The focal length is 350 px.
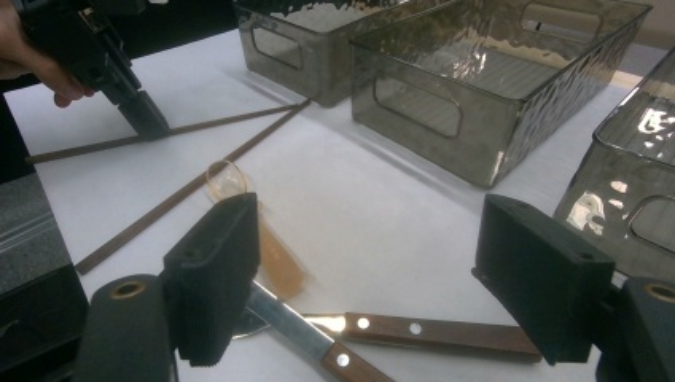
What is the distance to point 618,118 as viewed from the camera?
0.221m

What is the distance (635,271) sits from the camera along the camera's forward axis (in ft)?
0.644

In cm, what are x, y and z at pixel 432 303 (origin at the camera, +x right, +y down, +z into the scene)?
(5.5, 6.5, 19.9)

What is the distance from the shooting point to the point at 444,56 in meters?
0.406

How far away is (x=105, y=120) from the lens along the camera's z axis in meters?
0.359

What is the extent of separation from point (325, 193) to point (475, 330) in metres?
0.140

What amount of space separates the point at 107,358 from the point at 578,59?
0.315 meters

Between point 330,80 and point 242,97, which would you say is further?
point 242,97

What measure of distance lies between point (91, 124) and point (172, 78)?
11.1 cm

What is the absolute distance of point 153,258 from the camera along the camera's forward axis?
9.03 inches

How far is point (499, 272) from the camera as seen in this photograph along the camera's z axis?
0.090 metres

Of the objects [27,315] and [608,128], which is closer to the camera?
[608,128]

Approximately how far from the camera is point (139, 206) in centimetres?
26.6

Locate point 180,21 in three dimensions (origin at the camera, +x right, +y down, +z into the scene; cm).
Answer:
(-50.4, -54.7, 110.8)

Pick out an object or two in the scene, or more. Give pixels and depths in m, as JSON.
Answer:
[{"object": "wooden-handled knife", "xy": [433, 330], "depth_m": 0.176}]

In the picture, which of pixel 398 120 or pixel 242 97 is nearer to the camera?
pixel 398 120

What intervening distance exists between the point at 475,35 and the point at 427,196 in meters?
0.281

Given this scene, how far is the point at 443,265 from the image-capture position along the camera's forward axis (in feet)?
0.711
